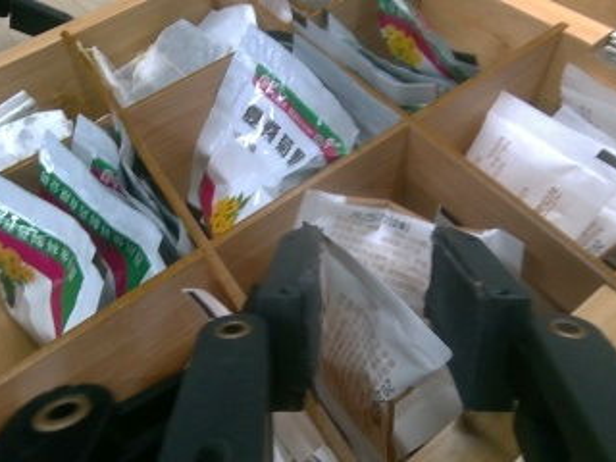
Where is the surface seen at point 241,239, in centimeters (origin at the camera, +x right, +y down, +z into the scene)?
(-1.8, 0.2, 11.5)

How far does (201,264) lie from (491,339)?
7.3 cm

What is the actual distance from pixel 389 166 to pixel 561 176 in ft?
0.179

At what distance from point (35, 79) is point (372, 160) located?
6.15 inches

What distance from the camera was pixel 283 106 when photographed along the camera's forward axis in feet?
0.482

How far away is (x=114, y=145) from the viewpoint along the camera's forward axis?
136 millimetres

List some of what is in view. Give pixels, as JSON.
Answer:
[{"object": "white printed sachet", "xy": [368, 337]}]

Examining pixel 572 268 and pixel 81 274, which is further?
pixel 81 274

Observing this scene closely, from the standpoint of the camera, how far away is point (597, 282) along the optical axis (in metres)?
0.092

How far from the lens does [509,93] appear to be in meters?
0.143

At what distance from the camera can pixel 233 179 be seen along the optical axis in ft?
0.517

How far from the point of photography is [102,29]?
7.46 inches

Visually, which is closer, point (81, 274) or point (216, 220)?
point (81, 274)

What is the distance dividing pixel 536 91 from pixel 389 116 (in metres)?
0.068

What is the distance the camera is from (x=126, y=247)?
129mm

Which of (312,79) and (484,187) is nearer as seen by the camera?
(484,187)

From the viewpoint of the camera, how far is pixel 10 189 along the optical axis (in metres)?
0.131

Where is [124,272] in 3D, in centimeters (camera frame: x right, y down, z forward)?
(-5.4, 1.2, 12.9)
